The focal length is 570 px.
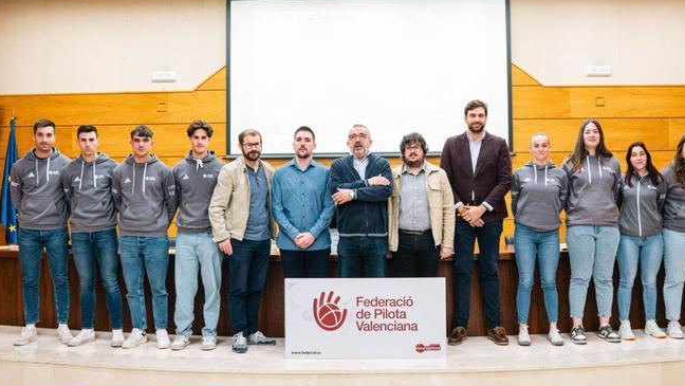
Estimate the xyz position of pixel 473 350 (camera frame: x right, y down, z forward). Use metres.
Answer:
(0.84, 1.01, 3.69)

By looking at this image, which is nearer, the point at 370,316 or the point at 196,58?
the point at 370,316

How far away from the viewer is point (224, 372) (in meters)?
3.39

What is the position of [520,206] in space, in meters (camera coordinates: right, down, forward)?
(1.21, 0.09, 3.82)

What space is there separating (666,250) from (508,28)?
311cm

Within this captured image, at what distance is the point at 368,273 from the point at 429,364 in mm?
698

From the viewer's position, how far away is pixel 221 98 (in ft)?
20.9

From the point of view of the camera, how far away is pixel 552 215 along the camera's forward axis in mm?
3768

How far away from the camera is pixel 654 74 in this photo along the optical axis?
242 inches

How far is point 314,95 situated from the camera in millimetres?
6239

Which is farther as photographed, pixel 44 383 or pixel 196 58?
pixel 196 58

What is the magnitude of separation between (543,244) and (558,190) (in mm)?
377

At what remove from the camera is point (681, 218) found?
3.89 meters

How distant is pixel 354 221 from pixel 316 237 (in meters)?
0.28

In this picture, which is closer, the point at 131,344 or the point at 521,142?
the point at 131,344

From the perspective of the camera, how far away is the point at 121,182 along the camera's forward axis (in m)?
3.93

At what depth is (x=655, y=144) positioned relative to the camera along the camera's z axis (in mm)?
6174

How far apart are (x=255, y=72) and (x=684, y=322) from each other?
4693mm

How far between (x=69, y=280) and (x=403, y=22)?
161 inches

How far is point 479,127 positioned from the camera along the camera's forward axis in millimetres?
3753

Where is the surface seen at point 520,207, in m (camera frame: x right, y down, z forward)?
(1.21, 0.10, 3.82)
